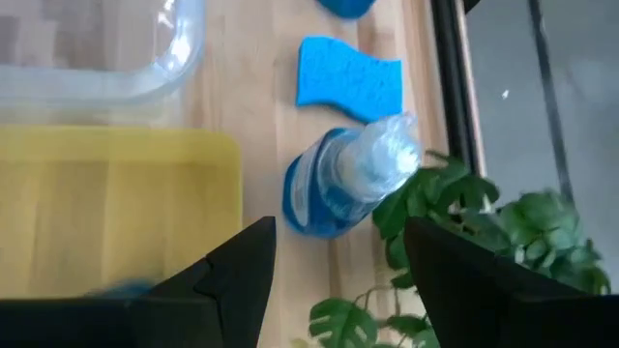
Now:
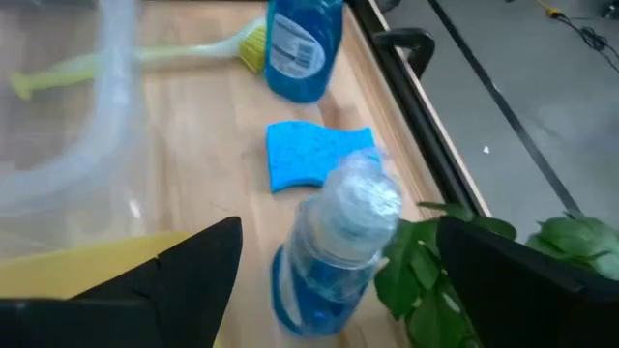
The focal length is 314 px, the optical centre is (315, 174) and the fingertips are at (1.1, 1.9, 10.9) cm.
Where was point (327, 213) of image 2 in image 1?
[359, 158]
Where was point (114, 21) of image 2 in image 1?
out of view
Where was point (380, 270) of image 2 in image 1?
[382, 202]
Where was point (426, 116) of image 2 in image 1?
[458, 60]
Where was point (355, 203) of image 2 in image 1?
[385, 159]
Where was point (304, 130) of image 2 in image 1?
[338, 51]
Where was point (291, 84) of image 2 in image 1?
out of view
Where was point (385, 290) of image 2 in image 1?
[379, 215]
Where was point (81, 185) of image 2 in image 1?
[155, 93]
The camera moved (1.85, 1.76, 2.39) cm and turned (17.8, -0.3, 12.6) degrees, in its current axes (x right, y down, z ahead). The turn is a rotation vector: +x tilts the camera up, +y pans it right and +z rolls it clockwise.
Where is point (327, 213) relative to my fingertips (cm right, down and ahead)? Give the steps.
Same point in image 1: (359, 158)
Lens distortion: small
Without the rotation = (359, 158) rotated by (-17.8, 0.3, -12.6) degrees = (368, 247)
Disparity in x = 368 − 327 = 41 px
Pixels from centre = 368 − 315 = 53 px
Depth = (focal length × move right − pixels from centre × move ahead) ÷ disparity = (314 × 1.85 − 53 × 2.39) ÷ 41 = (580.9 − 126.67) ÷ 41 = 454.23 ÷ 41 = 11.1 cm
Right of the camera = (x − centre x) × depth ÷ focal length = (327 − 315) × 11.1 ÷ 314 = 0.4 cm
Down from the camera = (y − centre y) × depth ÷ focal length = (213 − 174) × 11.1 ÷ 314 = 1.4 cm
Offset = (right, down, depth) − fingertips = (0.4, 1.4, 11.1) − (1.1, 1.9, 10.9) = (-0.7, -0.5, 0.2) cm
Between the fingers? yes
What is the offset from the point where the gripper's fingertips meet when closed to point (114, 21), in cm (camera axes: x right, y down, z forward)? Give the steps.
Same point in image 1: out of view, so can't triangulate
Depth ≈ 14.3 cm
Right of the camera ≈ -9.3 cm
Down from the camera ≈ -7.1 cm
Offset = (right, down, depth) − fingertips = (-9.3, -7.1, 14.3) − (1.1, 1.9, 10.9) = (-10.4, -9.0, 3.4) cm
Between the fingers? no
